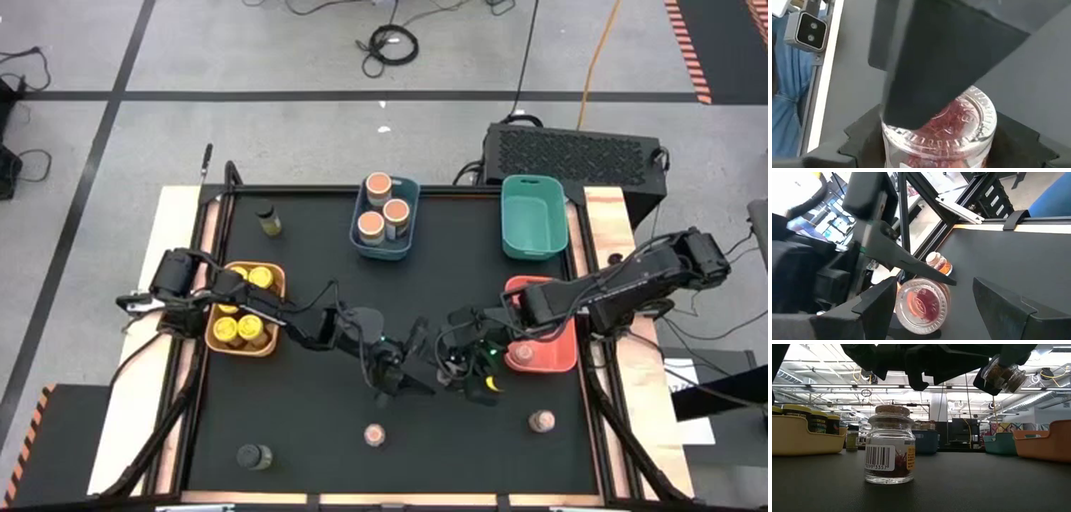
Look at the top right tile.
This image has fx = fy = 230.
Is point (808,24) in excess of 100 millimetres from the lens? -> yes
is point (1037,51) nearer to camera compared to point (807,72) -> yes
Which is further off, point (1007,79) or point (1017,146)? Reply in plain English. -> Comparing point (1007,79) with point (1017,146), the object at greater depth is point (1007,79).
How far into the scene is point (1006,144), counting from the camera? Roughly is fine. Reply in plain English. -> Looking through the camera, point (1006,144) is about 79 millimetres away.
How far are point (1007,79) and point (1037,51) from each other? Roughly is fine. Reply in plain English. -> The estimated distance from point (1037,51) to point (1007,79) is 39 millimetres.
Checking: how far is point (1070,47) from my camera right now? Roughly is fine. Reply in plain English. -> In camera coordinates, point (1070,47) has a depth of 211 millimetres.
